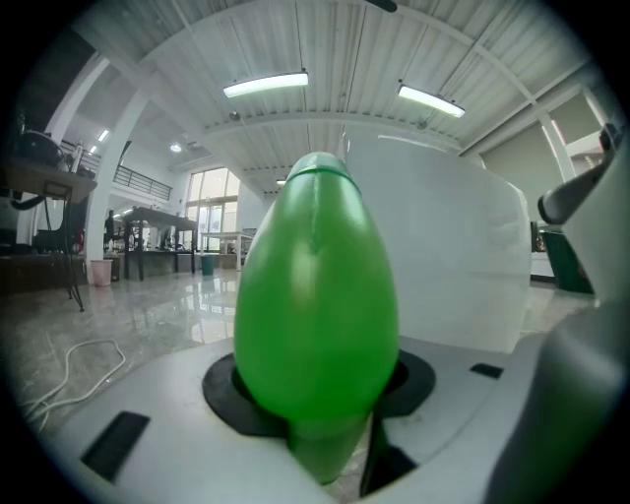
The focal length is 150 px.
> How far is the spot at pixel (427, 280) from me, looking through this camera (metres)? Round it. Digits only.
0.22
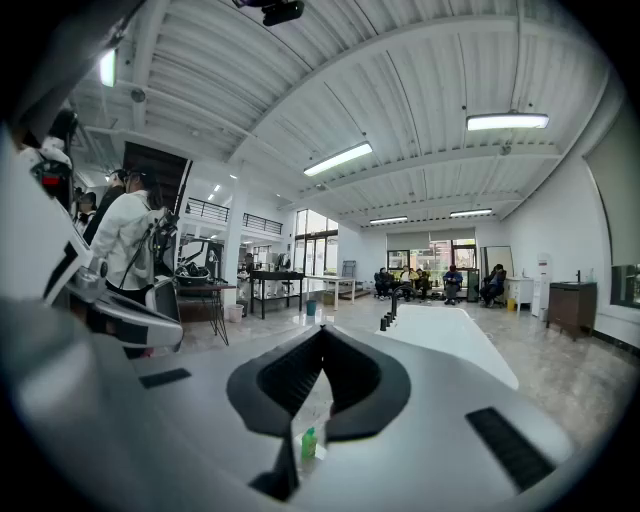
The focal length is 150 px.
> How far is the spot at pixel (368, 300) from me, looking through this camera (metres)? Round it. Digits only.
4.81
